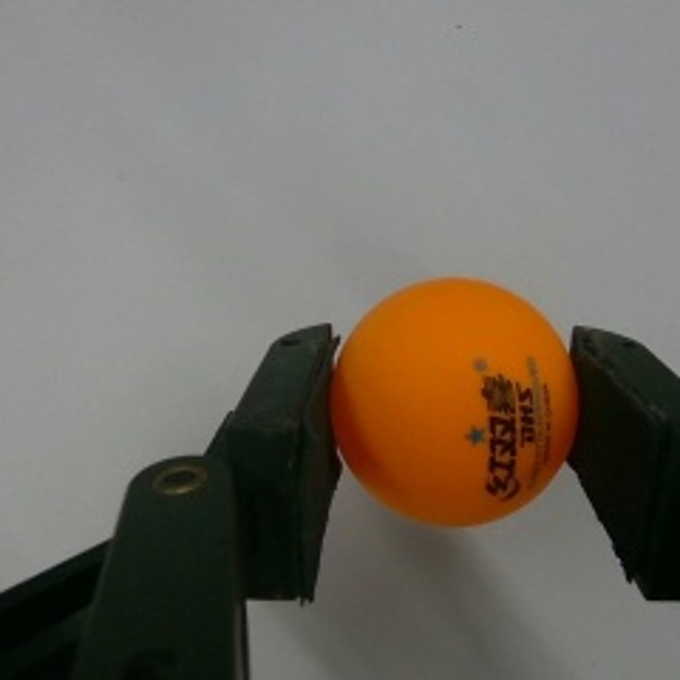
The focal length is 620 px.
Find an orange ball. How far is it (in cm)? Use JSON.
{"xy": [454, 386], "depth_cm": 7.8}
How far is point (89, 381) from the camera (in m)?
0.145
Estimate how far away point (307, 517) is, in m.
0.075
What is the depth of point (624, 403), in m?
0.079
